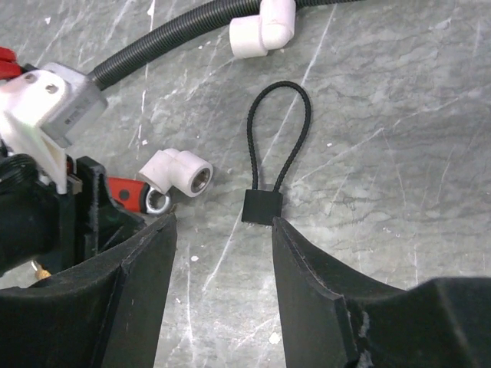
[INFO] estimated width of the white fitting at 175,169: 5.9 centimetres
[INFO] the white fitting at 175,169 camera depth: 31.5 centimetres
